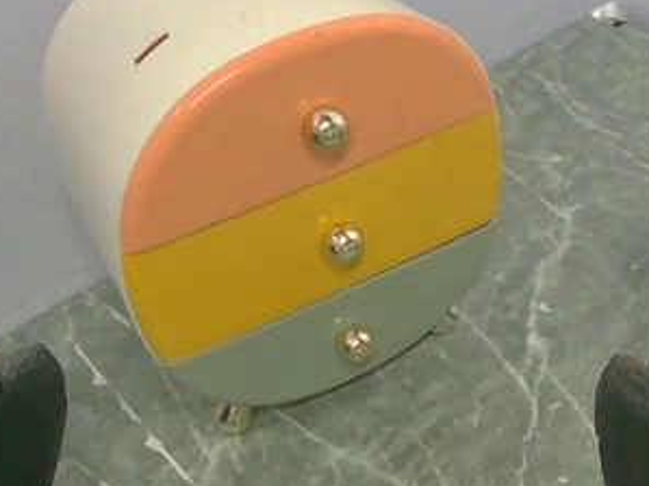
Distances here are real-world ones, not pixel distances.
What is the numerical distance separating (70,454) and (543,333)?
12.52 inches

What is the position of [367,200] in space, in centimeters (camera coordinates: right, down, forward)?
(2.4, -2.3, 51.1)

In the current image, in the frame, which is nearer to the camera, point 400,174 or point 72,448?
point 400,174

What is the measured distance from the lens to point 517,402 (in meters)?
0.583

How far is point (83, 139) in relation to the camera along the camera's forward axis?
511 millimetres

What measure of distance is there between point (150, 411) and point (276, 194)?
21.1 cm

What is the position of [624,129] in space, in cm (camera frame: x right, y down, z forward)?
(25.6, -9.7, 78.8)

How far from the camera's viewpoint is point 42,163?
656mm

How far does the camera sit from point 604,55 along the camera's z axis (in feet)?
2.887

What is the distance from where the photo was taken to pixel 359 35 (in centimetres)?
45.6

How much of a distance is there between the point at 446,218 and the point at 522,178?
0.227 meters

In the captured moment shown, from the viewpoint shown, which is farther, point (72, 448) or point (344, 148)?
point (72, 448)

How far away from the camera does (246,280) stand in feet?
1.648

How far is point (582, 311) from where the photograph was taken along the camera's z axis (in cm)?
63.5

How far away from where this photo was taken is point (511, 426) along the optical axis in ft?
1.872

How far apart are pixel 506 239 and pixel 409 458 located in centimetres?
21.1

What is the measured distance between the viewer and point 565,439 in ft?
1.831

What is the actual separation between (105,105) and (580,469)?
0.336 metres

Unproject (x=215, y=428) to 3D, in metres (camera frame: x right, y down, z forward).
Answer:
(-0.068, 0.118, 0.598)

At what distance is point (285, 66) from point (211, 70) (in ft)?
0.113
